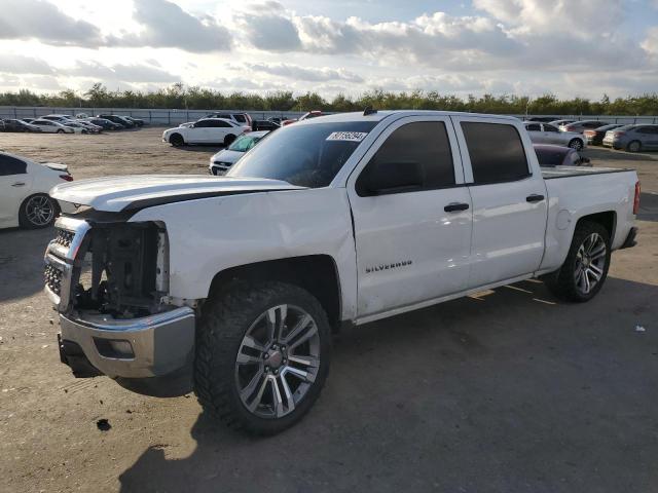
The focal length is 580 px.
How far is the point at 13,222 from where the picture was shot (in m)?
9.74

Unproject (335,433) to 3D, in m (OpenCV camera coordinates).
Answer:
(0.04, 1.14, 3.52)

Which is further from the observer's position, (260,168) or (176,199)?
(260,168)

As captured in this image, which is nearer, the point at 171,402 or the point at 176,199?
the point at 176,199

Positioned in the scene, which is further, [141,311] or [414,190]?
[414,190]

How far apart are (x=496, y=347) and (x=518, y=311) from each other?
1.07 m

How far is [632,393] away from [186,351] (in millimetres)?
3083

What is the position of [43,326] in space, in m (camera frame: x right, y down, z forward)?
(-2.61, 0.73, 5.32)

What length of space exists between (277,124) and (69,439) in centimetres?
3171

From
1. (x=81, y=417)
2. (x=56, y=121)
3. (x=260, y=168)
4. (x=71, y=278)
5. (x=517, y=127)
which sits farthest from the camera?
(x=56, y=121)

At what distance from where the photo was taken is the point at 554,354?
15.5 feet

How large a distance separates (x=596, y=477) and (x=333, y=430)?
148cm

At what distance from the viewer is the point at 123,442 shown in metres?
3.43

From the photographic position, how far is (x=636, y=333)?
207 inches

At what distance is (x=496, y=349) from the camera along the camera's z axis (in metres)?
4.84

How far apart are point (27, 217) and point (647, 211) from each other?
12306 millimetres

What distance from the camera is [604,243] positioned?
6.04 meters

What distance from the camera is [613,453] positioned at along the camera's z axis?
3320mm

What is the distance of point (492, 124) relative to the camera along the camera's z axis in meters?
4.98

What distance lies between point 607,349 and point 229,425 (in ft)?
10.7

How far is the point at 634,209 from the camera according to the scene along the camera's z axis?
6.31 m

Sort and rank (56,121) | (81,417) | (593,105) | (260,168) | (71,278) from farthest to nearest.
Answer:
1. (593,105)
2. (56,121)
3. (260,168)
4. (81,417)
5. (71,278)

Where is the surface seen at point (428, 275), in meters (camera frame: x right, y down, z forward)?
(0.73, 0.22, 4.27)
